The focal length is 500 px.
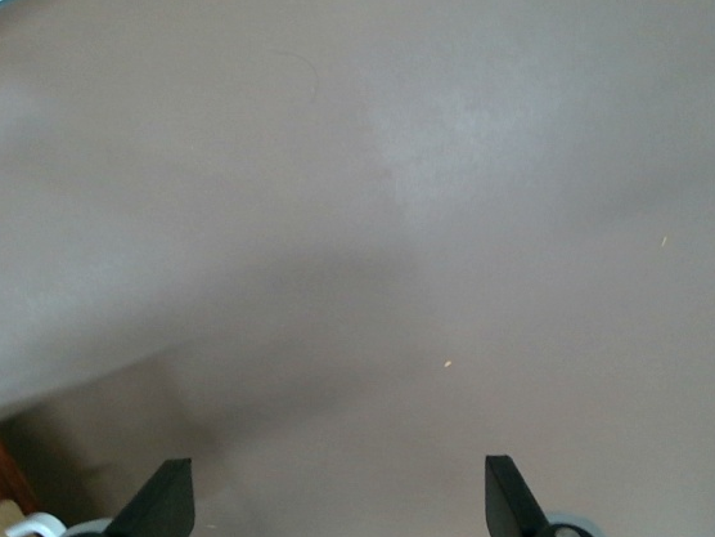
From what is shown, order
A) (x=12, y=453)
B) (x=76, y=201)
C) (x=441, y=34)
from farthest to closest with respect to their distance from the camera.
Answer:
(x=12, y=453)
(x=76, y=201)
(x=441, y=34)

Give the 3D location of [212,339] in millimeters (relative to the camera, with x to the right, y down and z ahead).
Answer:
(-148, 73, 513)

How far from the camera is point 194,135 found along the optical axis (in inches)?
19.16

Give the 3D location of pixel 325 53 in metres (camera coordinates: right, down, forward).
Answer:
(-0.029, -0.201, 0.472)

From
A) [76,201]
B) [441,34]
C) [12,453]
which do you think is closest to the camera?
[441,34]

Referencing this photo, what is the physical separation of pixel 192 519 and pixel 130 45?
0.463 m

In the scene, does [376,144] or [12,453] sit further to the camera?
[12,453]

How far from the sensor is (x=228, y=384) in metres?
0.519

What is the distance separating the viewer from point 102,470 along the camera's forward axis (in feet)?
1.758

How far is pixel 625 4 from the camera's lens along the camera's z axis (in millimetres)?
456

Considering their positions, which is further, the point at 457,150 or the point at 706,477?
the point at 706,477

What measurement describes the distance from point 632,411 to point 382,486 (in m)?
0.275

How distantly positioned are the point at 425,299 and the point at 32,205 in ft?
1.313

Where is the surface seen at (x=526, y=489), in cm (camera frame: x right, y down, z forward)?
(4.3, 5.6, 12.3)

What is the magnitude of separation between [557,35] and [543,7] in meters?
0.029

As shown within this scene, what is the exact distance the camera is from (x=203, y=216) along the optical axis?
0.497 metres

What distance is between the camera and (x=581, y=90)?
0.468 meters

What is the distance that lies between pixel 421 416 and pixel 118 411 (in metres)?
0.319

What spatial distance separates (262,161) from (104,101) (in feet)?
0.526

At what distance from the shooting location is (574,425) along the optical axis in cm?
51.1

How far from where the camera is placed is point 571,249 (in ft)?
1.601

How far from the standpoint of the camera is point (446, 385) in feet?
1.677

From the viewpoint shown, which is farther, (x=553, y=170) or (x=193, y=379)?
(x=193, y=379)
